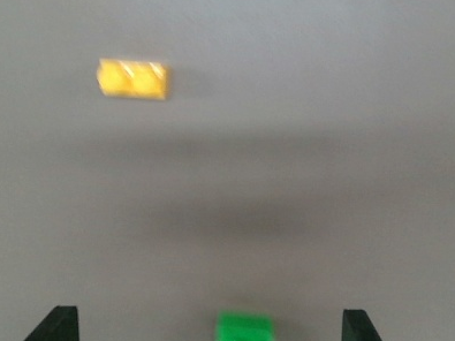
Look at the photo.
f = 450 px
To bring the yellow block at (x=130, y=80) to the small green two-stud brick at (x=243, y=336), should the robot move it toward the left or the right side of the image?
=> Right.
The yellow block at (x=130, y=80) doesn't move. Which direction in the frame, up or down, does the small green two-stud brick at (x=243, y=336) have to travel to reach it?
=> Up.
